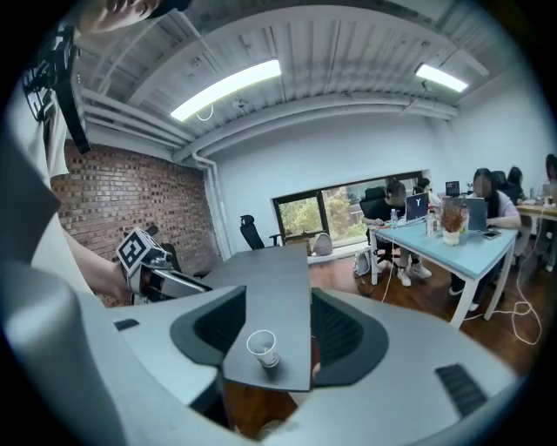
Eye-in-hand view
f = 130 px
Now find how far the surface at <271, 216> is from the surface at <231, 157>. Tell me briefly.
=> Around 4.7 ft.
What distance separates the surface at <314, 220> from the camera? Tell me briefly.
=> About 8.2 ft.
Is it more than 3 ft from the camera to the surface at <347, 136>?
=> Yes
